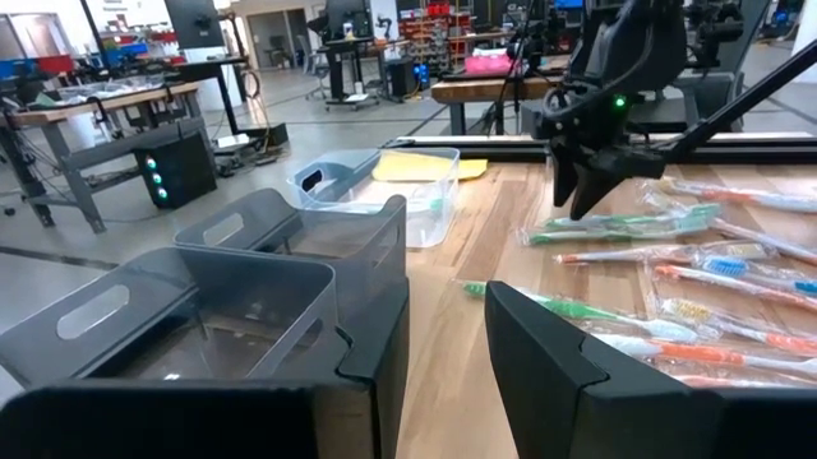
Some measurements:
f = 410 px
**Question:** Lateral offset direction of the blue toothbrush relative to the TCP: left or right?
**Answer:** right

